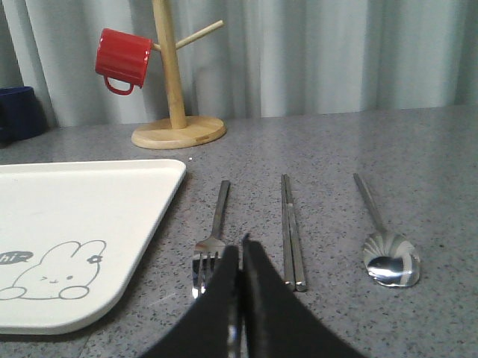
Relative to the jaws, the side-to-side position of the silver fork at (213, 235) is 2.4 centimeters to the left.
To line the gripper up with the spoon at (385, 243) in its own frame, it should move 10.5 centimeters to the right and 7.5 centimeters down.
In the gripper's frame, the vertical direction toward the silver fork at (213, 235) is down.
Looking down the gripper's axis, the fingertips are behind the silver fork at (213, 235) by 17.2 centimeters.
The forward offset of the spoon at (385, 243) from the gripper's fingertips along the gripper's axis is 13.9 centimeters.
